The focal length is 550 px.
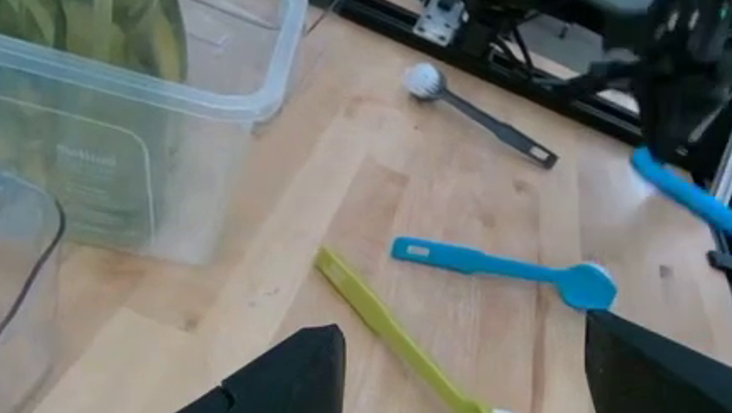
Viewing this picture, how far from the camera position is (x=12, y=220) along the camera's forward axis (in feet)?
1.18

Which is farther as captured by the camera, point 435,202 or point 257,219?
point 435,202

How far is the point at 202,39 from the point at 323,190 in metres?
0.15

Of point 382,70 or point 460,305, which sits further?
point 382,70

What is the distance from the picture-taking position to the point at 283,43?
0.34m

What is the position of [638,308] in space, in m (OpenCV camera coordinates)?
(0.258, 0.097, 0.494)

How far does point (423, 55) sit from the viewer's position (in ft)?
2.44

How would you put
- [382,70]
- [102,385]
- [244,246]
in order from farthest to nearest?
1. [382,70]
2. [244,246]
3. [102,385]

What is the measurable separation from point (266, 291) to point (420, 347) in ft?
0.38

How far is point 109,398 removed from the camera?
11.99 inches

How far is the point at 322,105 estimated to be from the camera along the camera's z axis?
58.4 centimetres

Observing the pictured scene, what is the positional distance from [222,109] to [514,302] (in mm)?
294

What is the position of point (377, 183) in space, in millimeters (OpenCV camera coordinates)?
(12, -21, 516)

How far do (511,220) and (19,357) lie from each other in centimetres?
41.0

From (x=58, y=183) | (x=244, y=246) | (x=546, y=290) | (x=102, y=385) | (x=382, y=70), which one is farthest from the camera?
(x=382, y=70)

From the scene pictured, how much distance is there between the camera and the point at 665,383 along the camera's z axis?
0.07 meters

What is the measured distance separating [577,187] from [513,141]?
0.300 ft

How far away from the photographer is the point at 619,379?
8.5cm

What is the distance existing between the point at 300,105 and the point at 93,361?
1.078 ft

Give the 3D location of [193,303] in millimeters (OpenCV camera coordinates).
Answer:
(-112, 64, 365)

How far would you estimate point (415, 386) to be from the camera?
36.4cm

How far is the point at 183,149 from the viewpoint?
12.22 inches
